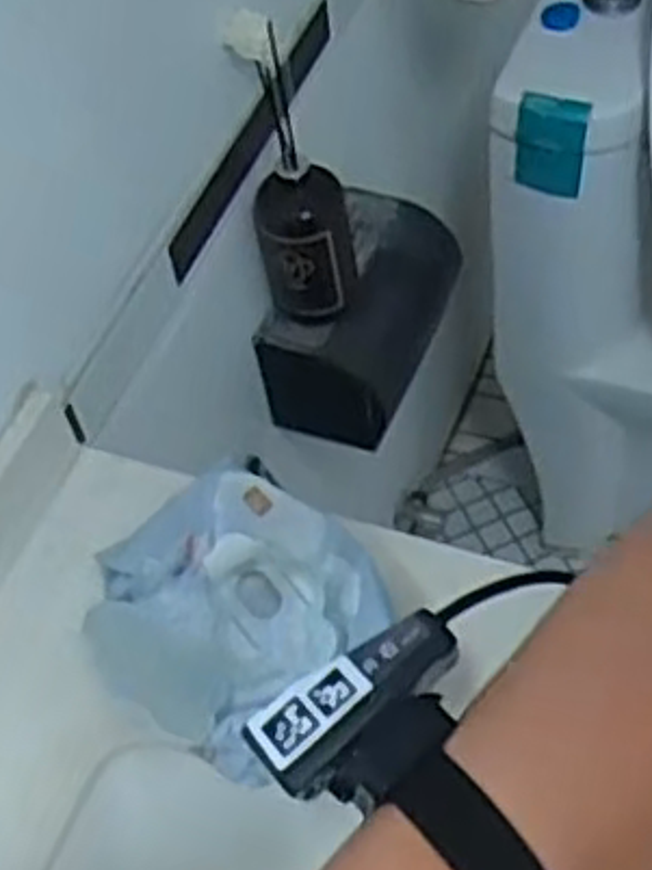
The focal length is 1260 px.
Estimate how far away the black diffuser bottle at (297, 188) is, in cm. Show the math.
Edges: (268, 21), (326, 325)
Actual size ≈ 24.8 cm
Size in pixels = √((326 − 268)² + (325 − 21)²) = 309 px
Distance = focal length × actual size / size in pixels = 1260 × 24.8 / 309 = 101.1 cm
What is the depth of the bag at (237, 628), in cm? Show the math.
Edges: (331, 516), (166, 735)
Actual size ≈ 15.9 cm
Size in pixels = √((331 − 166)² + (735 − 516)²) = 274 px
Distance = focal length × actual size / size in pixels = 1260 × 15.9 / 274 = 73.1 cm
